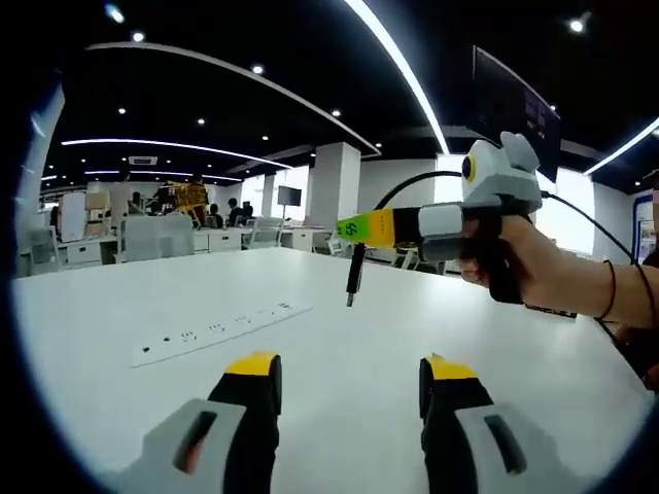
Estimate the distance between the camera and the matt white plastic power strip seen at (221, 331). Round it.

It's about 23 centimeters away.

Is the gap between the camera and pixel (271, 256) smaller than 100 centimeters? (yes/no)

yes

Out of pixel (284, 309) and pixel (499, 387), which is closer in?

pixel (499, 387)

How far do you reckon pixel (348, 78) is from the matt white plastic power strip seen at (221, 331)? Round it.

They're about 321 centimeters apart.

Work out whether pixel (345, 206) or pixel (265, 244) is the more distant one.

Pixel (345, 206) sits farther back.

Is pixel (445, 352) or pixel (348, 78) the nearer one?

Going with pixel (445, 352).

